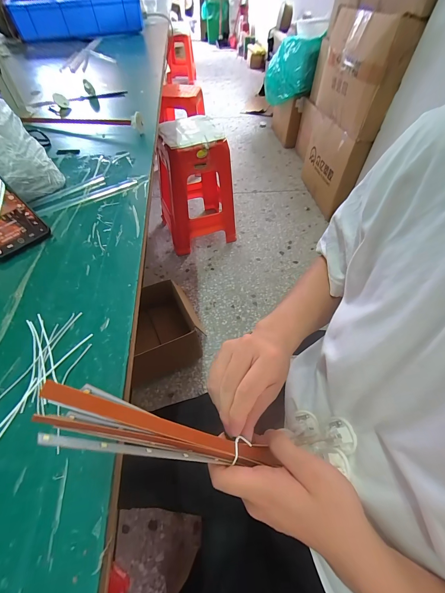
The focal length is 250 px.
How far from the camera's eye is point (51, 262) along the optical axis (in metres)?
0.324

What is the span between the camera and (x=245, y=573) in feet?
1.009

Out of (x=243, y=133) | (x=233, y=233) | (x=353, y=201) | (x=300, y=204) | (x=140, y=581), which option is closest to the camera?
(x=353, y=201)

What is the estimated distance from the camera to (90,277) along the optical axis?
0.310 metres

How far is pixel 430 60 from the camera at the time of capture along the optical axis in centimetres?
94.4

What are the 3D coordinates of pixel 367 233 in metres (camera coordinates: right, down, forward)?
(0.135, -0.058, 0.243)

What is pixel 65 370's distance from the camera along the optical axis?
0.234 m

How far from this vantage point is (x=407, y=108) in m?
1.053

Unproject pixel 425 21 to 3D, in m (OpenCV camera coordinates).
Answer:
(0.741, -1.004, 0.978)

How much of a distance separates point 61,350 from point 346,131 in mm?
1628

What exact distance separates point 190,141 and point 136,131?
0.645m

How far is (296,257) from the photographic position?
1441 mm

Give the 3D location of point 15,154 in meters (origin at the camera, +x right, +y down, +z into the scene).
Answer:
(-0.299, -0.203, 0.370)

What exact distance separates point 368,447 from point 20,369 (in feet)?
1.155

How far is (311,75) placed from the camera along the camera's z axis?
6.255 feet

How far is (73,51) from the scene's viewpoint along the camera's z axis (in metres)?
1.431

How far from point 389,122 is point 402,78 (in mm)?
150

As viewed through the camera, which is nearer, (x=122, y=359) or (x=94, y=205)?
(x=122, y=359)

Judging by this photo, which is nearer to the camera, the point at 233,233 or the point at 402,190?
the point at 402,190

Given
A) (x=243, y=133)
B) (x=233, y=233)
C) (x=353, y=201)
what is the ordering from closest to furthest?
(x=353, y=201)
(x=233, y=233)
(x=243, y=133)

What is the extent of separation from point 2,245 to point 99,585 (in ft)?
1.181

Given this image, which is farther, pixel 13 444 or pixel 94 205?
pixel 94 205
